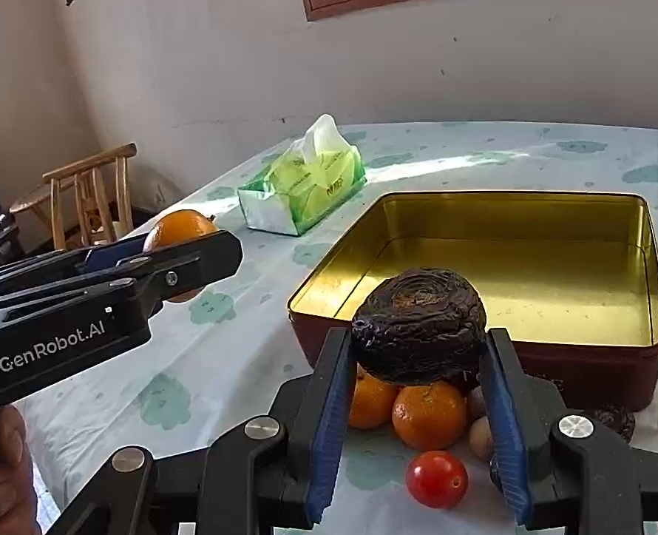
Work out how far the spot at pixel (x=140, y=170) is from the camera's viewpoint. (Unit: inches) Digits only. 85.1
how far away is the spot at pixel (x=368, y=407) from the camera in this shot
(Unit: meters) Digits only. 0.250
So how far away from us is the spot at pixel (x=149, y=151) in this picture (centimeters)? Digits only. 195.9
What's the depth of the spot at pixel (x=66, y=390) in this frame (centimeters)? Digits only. 37.0
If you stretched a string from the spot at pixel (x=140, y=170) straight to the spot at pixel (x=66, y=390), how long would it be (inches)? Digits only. 79.5
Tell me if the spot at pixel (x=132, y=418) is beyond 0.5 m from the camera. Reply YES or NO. NO
